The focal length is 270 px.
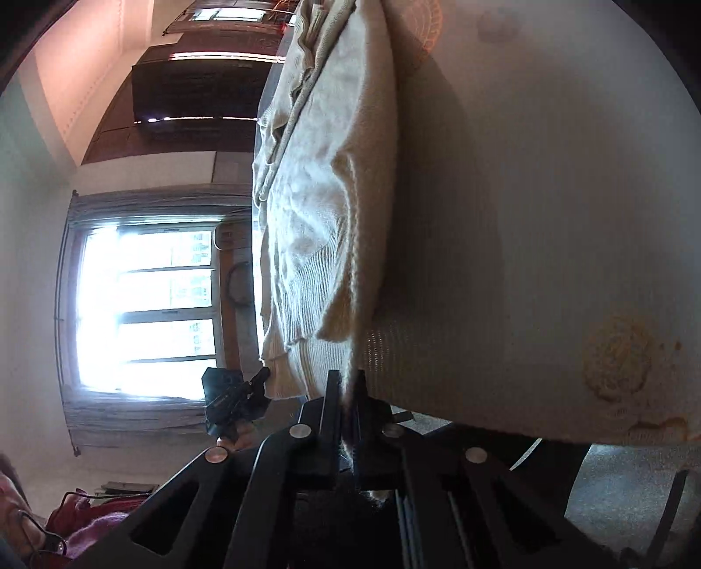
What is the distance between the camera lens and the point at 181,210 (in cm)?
216.7

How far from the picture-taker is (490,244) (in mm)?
87

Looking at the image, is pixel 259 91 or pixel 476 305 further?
pixel 259 91

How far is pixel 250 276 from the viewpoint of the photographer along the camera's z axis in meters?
2.576

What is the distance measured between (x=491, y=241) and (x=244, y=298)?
8.736ft

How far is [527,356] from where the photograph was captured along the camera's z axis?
76mm

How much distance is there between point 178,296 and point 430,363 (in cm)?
278.4

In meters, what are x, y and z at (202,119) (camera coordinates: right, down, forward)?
(-1.806, -2.367, 2.451)

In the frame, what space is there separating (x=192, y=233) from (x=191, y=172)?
725 millimetres

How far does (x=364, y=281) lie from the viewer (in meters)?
0.118

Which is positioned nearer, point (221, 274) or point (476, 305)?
point (476, 305)

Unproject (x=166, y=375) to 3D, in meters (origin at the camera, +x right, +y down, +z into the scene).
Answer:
(-1.754, 0.691, 2.175)

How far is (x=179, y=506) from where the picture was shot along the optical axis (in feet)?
0.156

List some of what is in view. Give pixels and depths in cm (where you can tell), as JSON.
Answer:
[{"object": "bright window", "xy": [148, 306]}, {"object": "dark cabinet", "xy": [197, 96], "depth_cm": 211.1}]

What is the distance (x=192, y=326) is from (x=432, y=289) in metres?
2.765

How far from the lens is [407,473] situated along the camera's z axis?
0.062m

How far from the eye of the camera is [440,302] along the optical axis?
108 millimetres

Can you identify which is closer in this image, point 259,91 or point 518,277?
point 518,277
